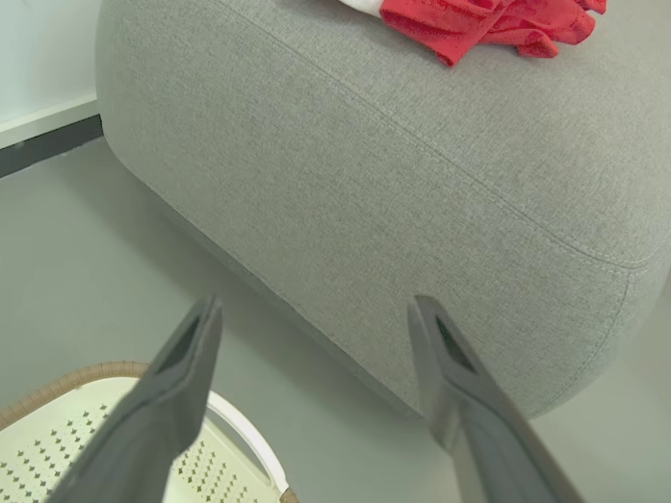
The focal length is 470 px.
Tell me the distance between the camera and the spot at pixel [247, 125]. (in inches) Just the number.
Answer:
15.0
Which of the two, the spot at pixel [455, 292] or the spot at pixel [135, 112], is further from the camera?
Answer:
spot at pixel [135, 112]
Give the depth of the spot at pixel [58, 323] relative to the camera. (in inches) Just the number.
Answer:
18.9
Is it the case that the spot at pixel [632, 316] is closer to the camera than the spot at pixel [243, 160]?
Answer:
Yes
what's the real distance the spot at pixel [135, 112] to the spot at pixel [58, 323]
(in inches) Just the number.
Answer:
9.5
How far does the camera sit from the spot at pixel [371, 441]? (in inches) Just the number.
Answer:
20.2
From the spot at pixel [243, 160], how far is the spot at pixel [455, 292]? (in inches) Just the number.
Answer:
8.1
